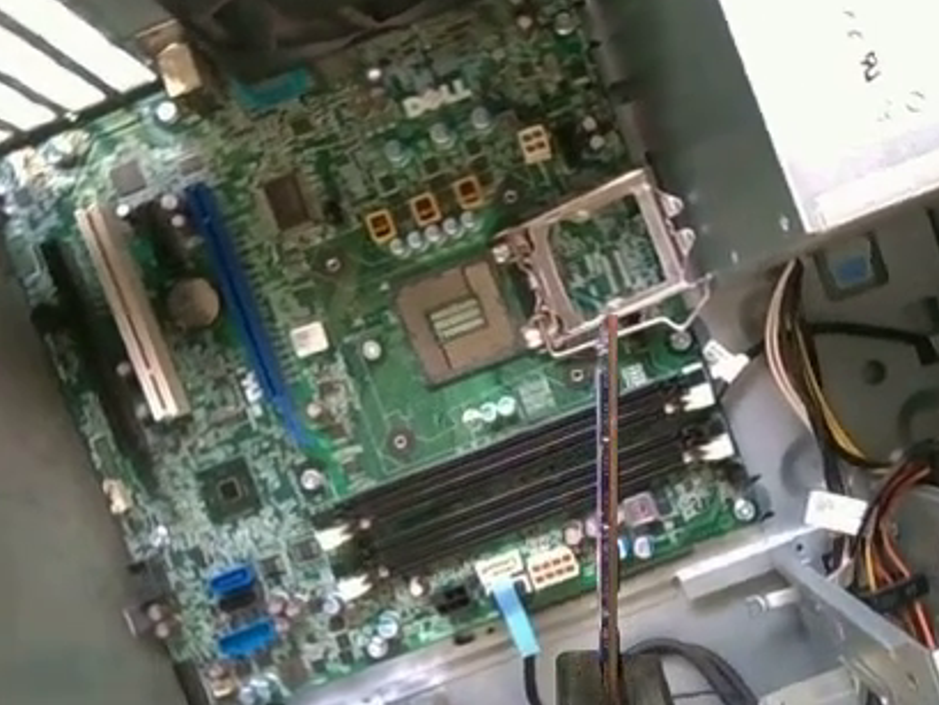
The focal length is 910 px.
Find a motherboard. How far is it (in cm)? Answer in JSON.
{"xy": [317, 292], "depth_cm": 36.1}
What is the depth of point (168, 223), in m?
0.357
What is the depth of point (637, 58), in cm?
32.7
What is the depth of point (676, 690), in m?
0.384
